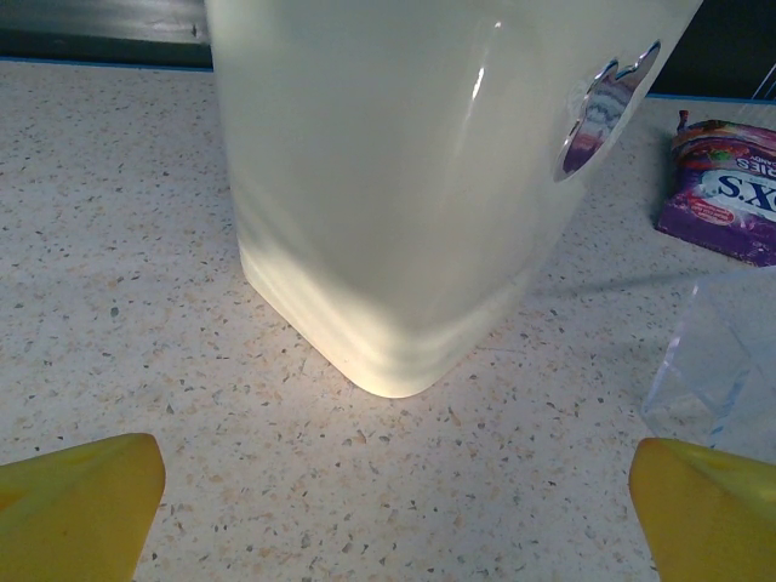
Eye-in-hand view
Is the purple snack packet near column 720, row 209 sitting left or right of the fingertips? right
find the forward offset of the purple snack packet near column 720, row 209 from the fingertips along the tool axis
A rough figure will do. 24 cm
